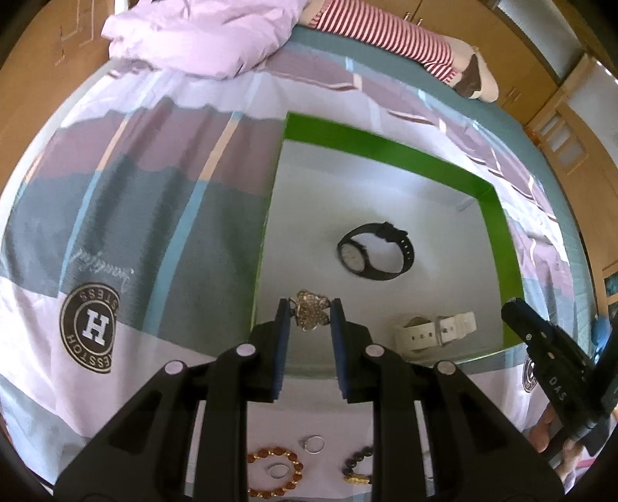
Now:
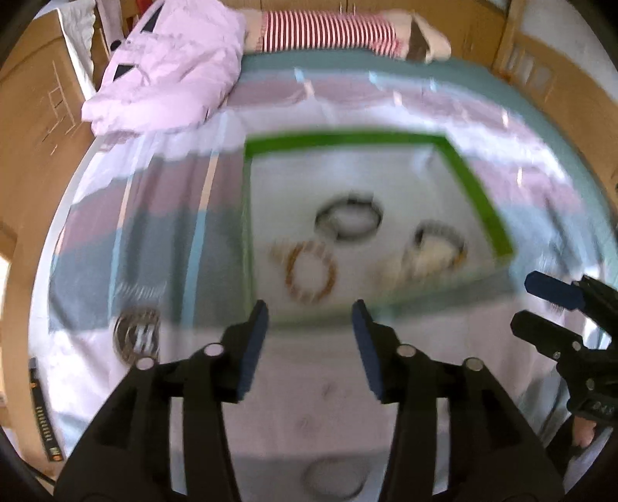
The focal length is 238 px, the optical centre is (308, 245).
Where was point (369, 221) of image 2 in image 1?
[397, 260]
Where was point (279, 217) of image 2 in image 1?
[297, 220]
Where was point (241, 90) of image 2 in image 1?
[285, 58]
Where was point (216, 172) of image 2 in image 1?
[233, 138]
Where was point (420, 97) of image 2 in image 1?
[461, 132]
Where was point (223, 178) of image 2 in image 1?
[239, 148]
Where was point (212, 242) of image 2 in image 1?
[205, 226]
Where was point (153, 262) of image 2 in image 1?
[126, 230]
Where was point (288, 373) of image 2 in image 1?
[268, 413]
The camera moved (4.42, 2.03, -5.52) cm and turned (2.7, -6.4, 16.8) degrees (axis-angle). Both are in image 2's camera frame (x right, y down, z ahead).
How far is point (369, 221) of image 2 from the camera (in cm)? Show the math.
In image 1: (397, 260)
Lens distortion: small
Without the rotation = (397, 260) rotated by (-2.7, 6.4, -16.8) degrees = (431, 240)
Shift in x = 431 - 369 = 62 px
Pixels from centre = 431 - 308 = 123 px
Depth = (focal length × move right - pixels from centre × move ahead) / shift = (238 × 4.42 - 123 × (-5.52)) / 62 = (1051.96 - (-678.96)) / 62 = 1730.92 / 62 = 27.9 cm
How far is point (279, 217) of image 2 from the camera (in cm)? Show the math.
In image 1: (297, 220)
Lens distortion: small
Without the rotation = (297, 220) rotated by (-2.7, 6.4, -16.8) degrees = (318, 232)
Shift in x = 318 - 279 = 39 px
Pixels from centre = 318 - 308 = 10 px
Depth = (focal length × move right - pixels from centre × move ahead) / shift = (238 × 4.42 - 10 × (-5.52)) / 39 = (1051.96 - (-55.2)) / 39 = 1107.16 / 39 = 28.4 cm
